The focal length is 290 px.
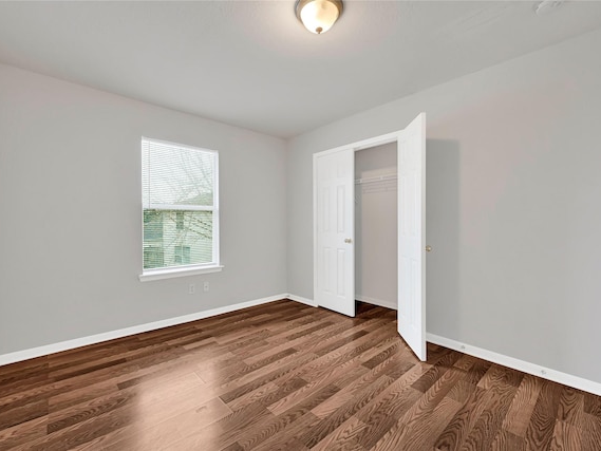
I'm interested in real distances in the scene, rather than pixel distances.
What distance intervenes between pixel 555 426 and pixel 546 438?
0.57 feet

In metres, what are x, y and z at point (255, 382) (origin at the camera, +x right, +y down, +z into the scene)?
(-0.35, 1.19, 2.22)

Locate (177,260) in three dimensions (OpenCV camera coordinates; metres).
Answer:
(-1.53, 0.43, 3.63)

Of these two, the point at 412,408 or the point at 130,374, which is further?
the point at 130,374

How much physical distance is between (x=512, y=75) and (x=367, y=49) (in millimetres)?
1293

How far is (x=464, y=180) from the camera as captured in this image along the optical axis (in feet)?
9.15

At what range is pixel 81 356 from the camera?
263cm

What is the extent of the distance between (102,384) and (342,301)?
267cm

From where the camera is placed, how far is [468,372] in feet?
7.92

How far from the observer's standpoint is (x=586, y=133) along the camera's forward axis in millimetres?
2194

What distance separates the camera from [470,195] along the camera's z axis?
2753 millimetres

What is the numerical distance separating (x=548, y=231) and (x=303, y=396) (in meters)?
2.27

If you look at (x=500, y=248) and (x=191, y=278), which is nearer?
(x=500, y=248)

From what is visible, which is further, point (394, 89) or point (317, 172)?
point (317, 172)

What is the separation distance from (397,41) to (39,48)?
2764 mm

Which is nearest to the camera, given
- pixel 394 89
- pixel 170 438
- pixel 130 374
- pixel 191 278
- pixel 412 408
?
pixel 170 438

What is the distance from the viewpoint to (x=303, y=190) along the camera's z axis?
4467 mm

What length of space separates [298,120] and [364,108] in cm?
89

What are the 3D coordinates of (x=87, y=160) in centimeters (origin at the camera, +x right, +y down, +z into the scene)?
(-213, -65, 288)

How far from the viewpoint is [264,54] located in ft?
7.75

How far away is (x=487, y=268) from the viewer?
2.67m

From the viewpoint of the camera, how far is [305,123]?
13.2 ft

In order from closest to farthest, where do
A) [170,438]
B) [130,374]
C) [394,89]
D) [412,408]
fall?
[170,438] < [412,408] < [130,374] < [394,89]
